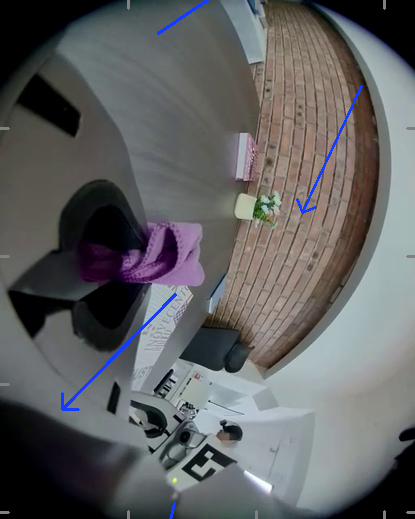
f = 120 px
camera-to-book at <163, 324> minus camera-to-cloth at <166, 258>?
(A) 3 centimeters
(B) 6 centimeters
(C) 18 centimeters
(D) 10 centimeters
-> (D)
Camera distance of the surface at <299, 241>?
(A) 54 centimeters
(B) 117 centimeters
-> (A)
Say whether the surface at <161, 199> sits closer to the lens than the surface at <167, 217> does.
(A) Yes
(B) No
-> (A)
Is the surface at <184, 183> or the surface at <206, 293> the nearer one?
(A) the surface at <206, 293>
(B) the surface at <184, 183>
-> (B)
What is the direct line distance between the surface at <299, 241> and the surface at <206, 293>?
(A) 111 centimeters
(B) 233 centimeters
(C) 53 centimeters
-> (C)
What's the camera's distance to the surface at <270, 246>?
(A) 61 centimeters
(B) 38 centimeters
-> (A)
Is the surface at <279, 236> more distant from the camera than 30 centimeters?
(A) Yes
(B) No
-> (A)
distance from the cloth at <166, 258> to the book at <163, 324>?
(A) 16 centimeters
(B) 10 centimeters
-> (A)
